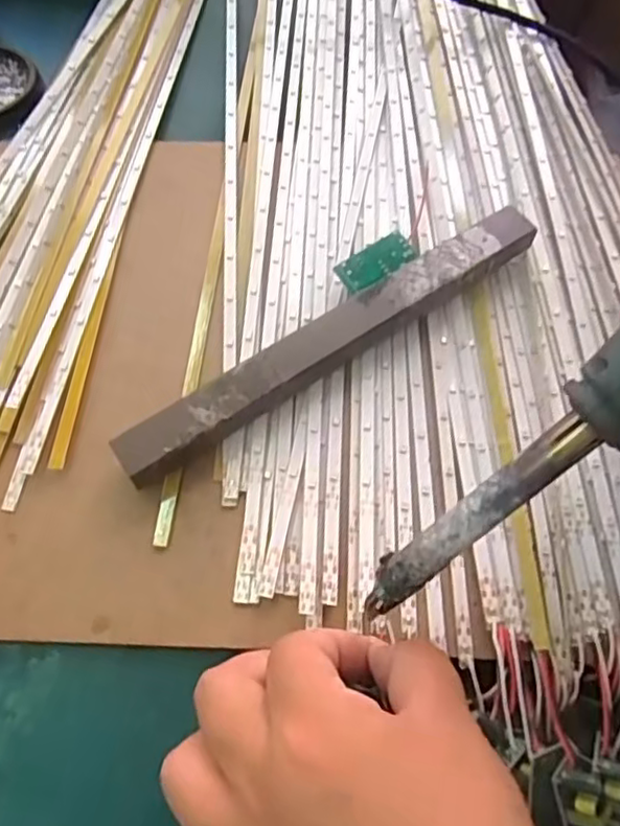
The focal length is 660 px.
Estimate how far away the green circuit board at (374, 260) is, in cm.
31.6
